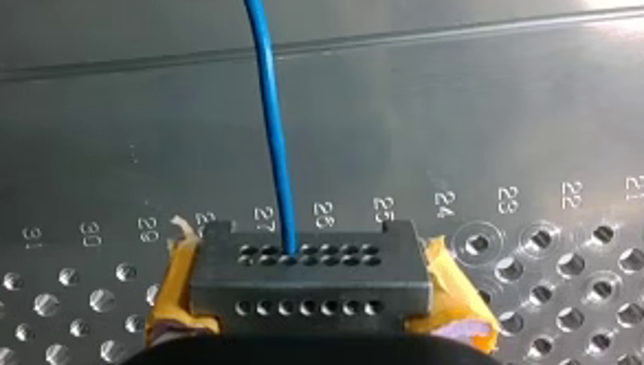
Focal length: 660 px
How much distance separates the camera from the point at (352, 49)?
[A] 82.0cm [B] 41.0cm [C] 20.5cm [D] 10.2cm
-> [C]
Give me the depth of the point at (522, 227).
[A] 7.0cm [B] 22.3cm [C] 39.6cm [D] 12.5cm
-> [B]
how far away is the point at (352, 49) from the point at (579, 308)
[A] 3.1cm [B] 11.8cm [C] 7.5cm [D] 4.8cm
-> [B]
